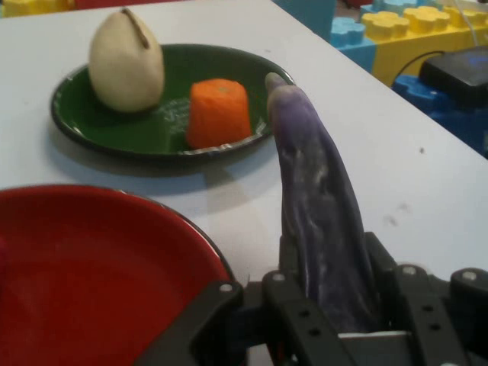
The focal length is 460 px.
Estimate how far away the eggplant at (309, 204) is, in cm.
18.0
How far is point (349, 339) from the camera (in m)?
0.114
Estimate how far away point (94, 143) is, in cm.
35.5
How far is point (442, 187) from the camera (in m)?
0.373
